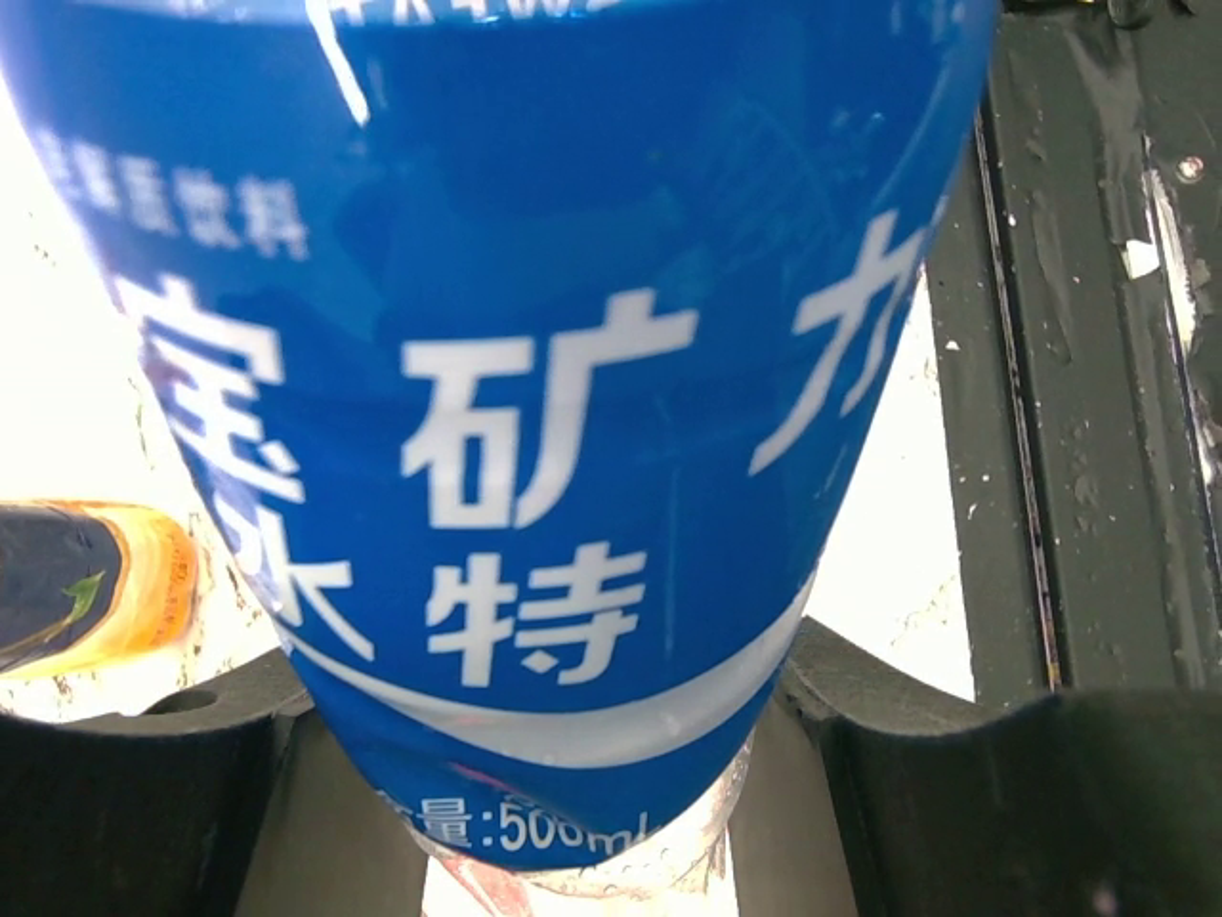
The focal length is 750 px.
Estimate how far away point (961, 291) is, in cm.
32.0
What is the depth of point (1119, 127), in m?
0.321
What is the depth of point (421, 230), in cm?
4.1
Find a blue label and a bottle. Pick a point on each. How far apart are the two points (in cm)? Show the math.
Blue label: at (520, 306), depth ≈ 4.4 cm
Bottle: at (96, 574), depth ≈ 25.4 cm
Difference in the image plane ≈ 17.9 cm
Depth difference = 25.4 - 4.4 = 21.0 cm
Total distance = √(difference in the image plane² + depth difference²) = √(17.9² + 21.0²) = 27.6 cm
